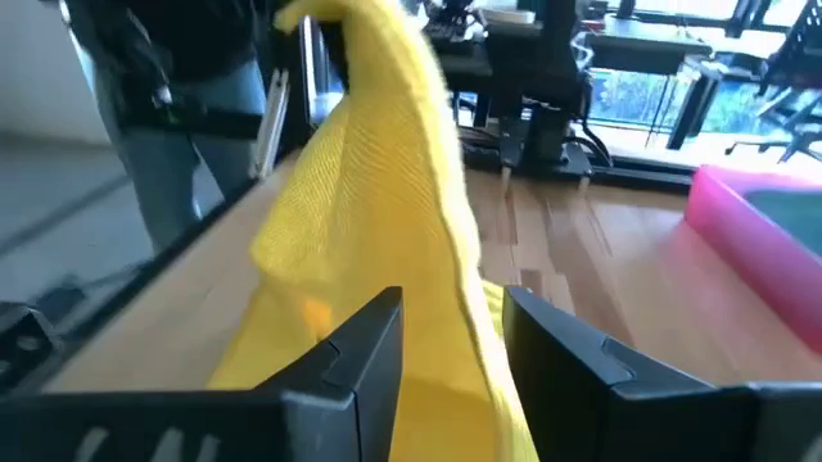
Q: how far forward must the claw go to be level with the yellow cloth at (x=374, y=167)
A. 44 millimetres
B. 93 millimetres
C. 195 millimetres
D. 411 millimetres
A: A. 44 millimetres
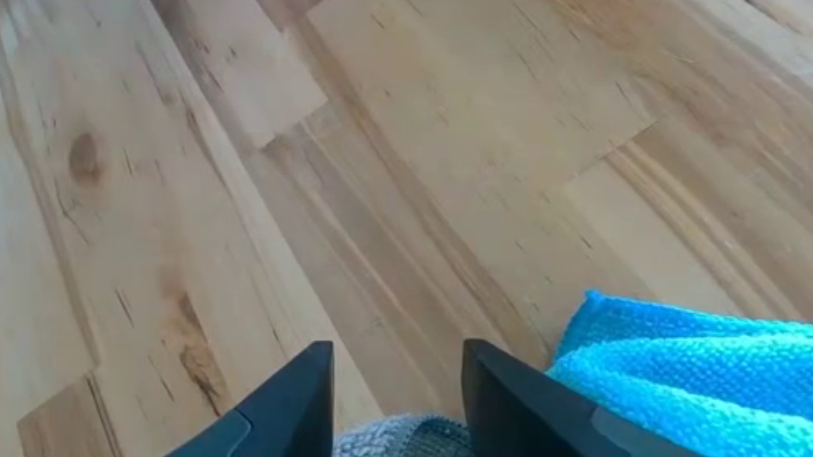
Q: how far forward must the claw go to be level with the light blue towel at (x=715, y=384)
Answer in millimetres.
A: 10 millimetres.
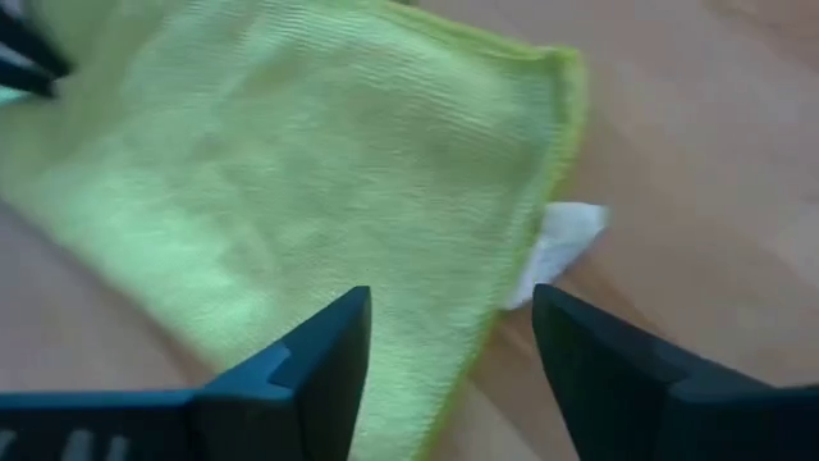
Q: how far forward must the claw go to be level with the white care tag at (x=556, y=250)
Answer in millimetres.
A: 23 millimetres.
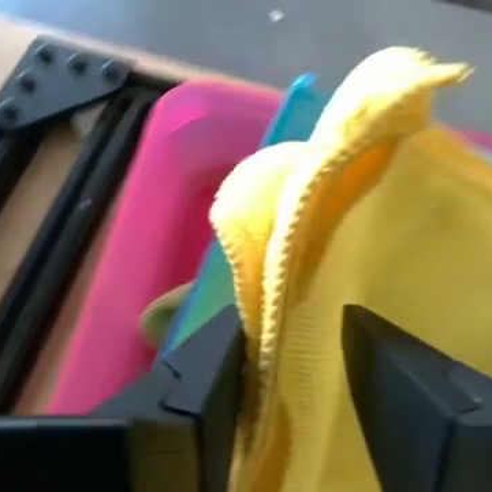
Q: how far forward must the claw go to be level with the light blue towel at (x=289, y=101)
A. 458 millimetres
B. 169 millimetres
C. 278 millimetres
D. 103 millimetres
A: D. 103 millimetres
